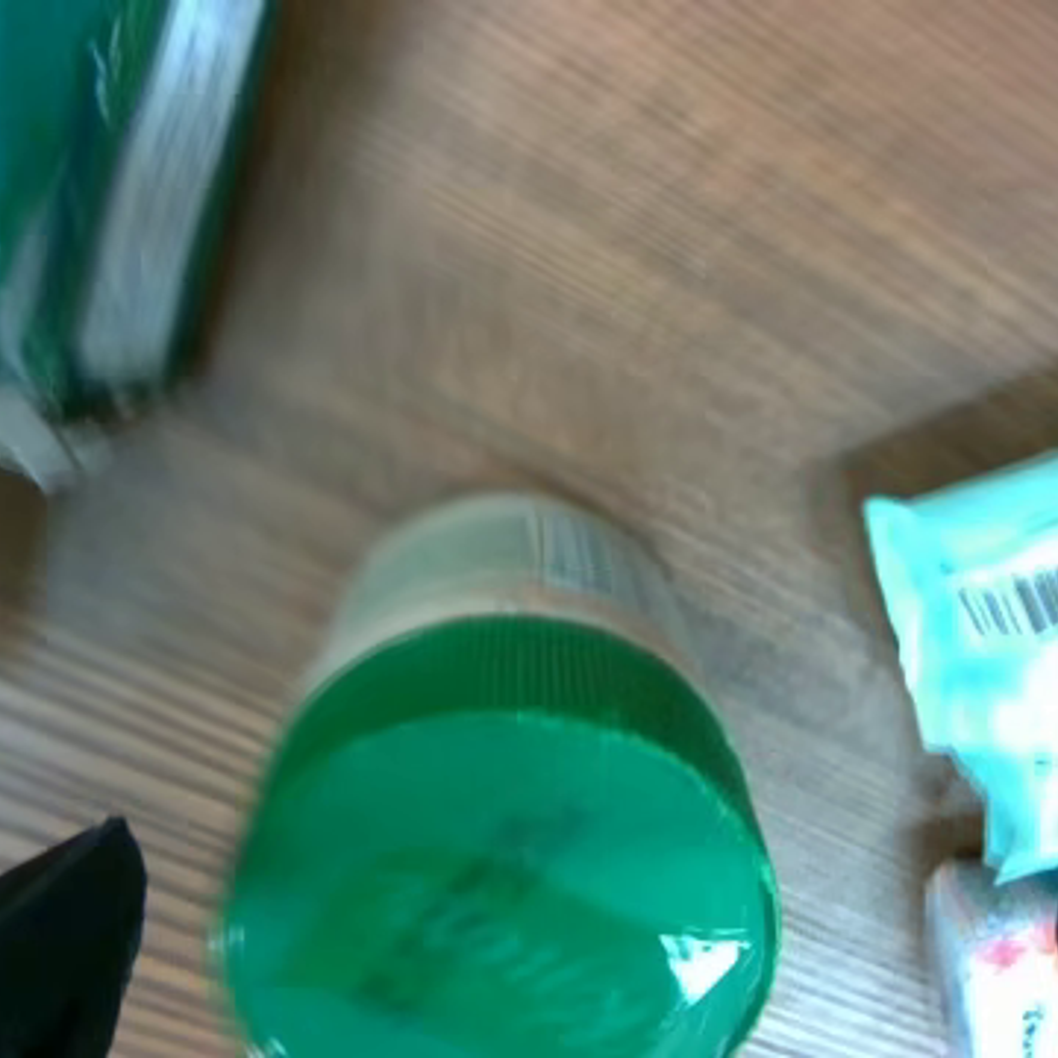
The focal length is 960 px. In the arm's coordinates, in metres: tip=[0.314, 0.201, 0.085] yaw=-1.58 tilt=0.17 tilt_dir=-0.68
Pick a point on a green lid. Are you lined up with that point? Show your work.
Green lid: at (504, 900)
Spot straight below the gripper: (597, 855)
Error right in the image ≈ -0.010 m
Error up in the image ≈ -0.005 m
Image right, in the arm's axes = (cos(yaw), sin(yaw)) = (cos(-1.58), sin(-1.58)) = (-0.009, -1.000)
Image up, in the arm's axes = (-sin(yaw), cos(yaw)) = (1.000, -0.009)
Move = error right × image right + error up × image up = -0.010 × (-0.009, -1.000) + (-0.005) × (1.000, -0.009) = (-0.005, 0.010) m
Target = tip + move = (0.314, 0.201) + (-0.005, 0.010) = (0.309, 0.211) m
Length of the move = √((-0.005)² + 0.010²) = 0.011 m
Lined up (within 0.02 m)? 0.011 < 0.02, so yes
